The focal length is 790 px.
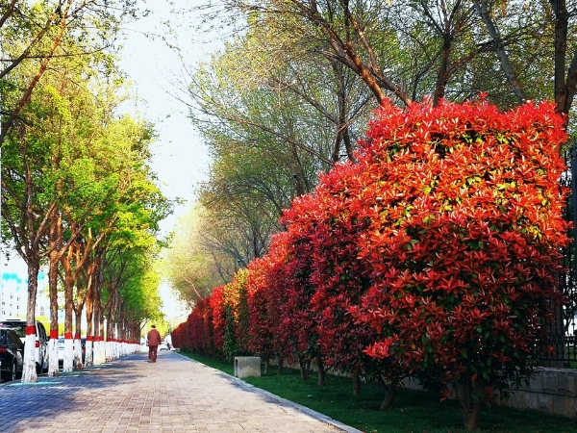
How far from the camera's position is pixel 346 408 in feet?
45.5

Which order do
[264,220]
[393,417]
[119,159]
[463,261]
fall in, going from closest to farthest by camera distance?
1. [463,261]
2. [393,417]
3. [119,159]
4. [264,220]

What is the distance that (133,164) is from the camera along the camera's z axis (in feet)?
93.7

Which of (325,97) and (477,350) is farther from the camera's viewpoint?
(325,97)

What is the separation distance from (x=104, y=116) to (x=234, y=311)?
375 inches

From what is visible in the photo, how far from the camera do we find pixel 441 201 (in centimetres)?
970

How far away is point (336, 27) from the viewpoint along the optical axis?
16.5 meters

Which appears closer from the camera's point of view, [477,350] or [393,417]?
[477,350]

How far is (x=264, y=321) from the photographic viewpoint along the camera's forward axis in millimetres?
26969

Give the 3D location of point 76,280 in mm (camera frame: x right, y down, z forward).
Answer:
(-9716, 2930, 36125)

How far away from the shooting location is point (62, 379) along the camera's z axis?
24859 millimetres

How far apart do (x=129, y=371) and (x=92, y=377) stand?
5304mm

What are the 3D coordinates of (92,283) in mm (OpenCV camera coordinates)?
(-9843, 3362, 39656)

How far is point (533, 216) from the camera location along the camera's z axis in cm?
947

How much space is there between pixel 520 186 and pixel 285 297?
479 inches

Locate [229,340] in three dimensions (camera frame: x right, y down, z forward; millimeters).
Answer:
(-2623, 5481, 34969)

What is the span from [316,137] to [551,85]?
972cm

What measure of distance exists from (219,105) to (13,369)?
37.3ft

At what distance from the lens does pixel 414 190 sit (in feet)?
32.6

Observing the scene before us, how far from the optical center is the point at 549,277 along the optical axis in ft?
31.1

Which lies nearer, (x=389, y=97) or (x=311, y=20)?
(x=311, y=20)

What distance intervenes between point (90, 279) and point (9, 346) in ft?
38.5

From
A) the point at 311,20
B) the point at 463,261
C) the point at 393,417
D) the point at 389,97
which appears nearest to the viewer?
the point at 463,261
